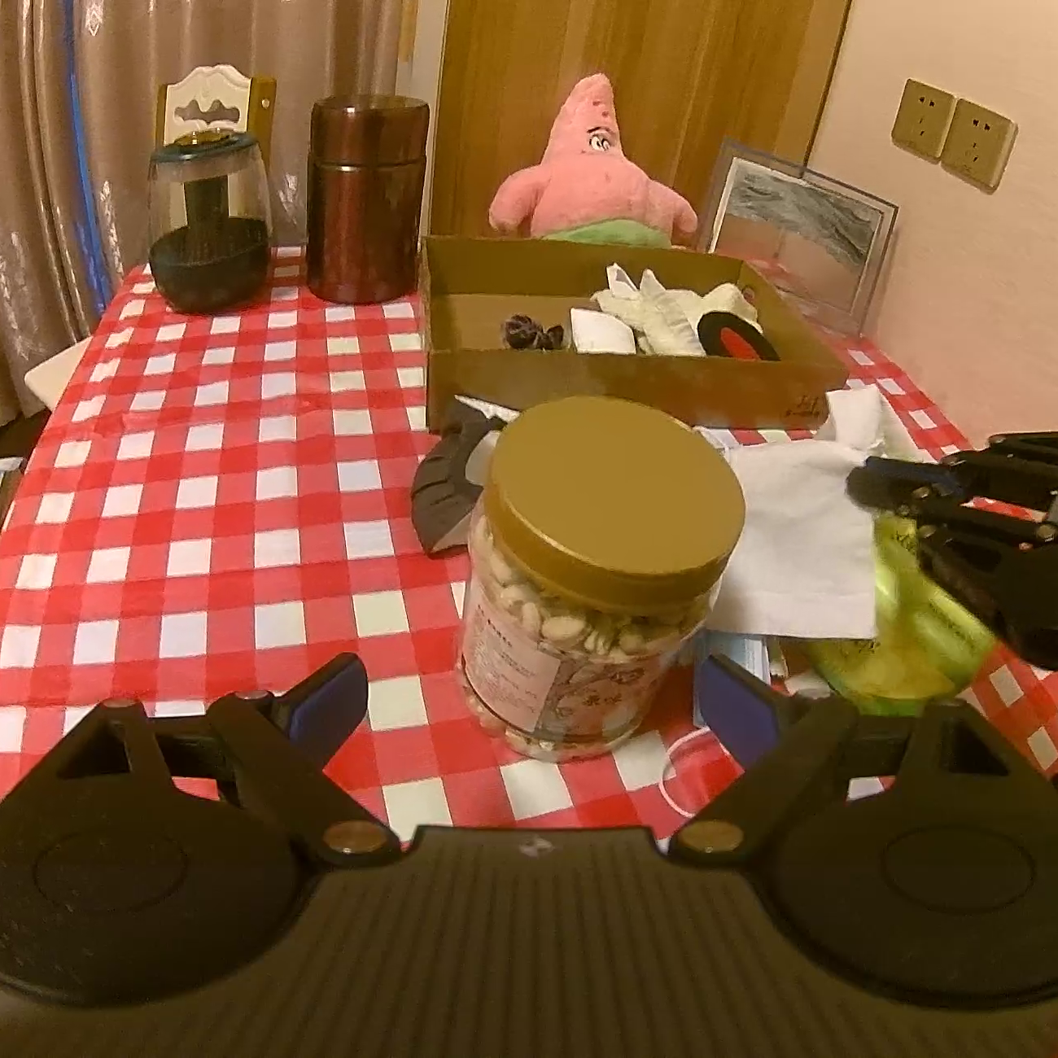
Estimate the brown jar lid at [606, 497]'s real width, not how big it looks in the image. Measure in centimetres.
about 8.6 centimetres
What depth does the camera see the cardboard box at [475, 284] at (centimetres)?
about 55.0 centimetres
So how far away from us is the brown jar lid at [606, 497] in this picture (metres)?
about 0.200 metres
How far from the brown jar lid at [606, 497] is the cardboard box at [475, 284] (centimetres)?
about 41.9 centimetres
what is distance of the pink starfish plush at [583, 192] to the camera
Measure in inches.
about 20.5 inches
